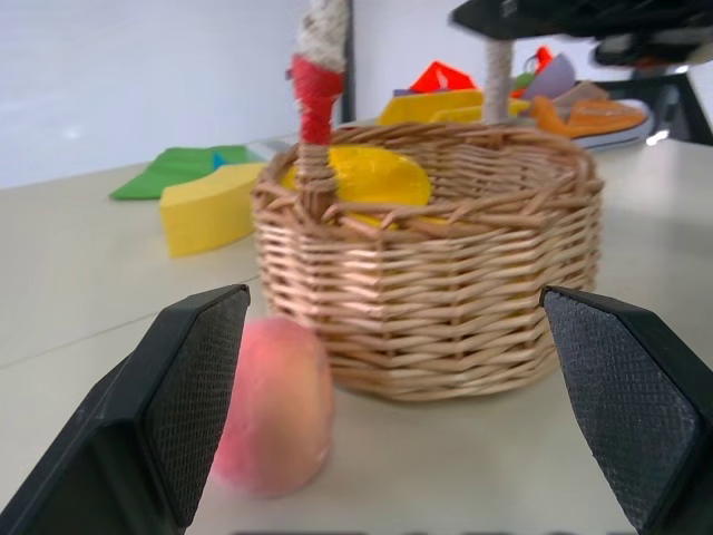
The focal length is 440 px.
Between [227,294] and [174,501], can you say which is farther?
[227,294]

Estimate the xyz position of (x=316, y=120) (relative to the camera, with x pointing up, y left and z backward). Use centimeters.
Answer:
(6.2, 1.7, -18.1)

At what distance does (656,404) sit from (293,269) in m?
0.172

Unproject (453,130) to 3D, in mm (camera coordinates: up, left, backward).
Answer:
(105, -72, -331)

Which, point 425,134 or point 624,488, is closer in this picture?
point 624,488

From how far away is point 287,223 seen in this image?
207mm

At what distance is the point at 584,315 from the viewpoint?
84 millimetres

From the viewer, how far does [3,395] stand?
24.3cm

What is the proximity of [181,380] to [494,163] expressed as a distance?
30.0 centimetres

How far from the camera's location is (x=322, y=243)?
0.639 feet

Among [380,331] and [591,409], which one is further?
[380,331]

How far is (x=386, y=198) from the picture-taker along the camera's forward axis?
261 mm

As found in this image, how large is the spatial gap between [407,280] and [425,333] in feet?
0.097

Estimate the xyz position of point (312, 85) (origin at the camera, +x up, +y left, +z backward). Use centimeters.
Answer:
(7.3, 1.8, -17.3)

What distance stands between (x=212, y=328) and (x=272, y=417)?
9.4cm

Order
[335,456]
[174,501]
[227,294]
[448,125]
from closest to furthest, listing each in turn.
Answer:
1. [174,501]
2. [227,294]
3. [335,456]
4. [448,125]

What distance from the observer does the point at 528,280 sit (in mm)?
198

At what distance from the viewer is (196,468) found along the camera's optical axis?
73mm

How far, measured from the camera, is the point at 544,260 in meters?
0.196

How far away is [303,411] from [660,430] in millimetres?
128

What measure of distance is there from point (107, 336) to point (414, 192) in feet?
0.727

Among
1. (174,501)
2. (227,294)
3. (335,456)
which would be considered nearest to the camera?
(174,501)

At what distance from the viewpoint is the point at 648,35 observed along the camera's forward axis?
0.653 feet
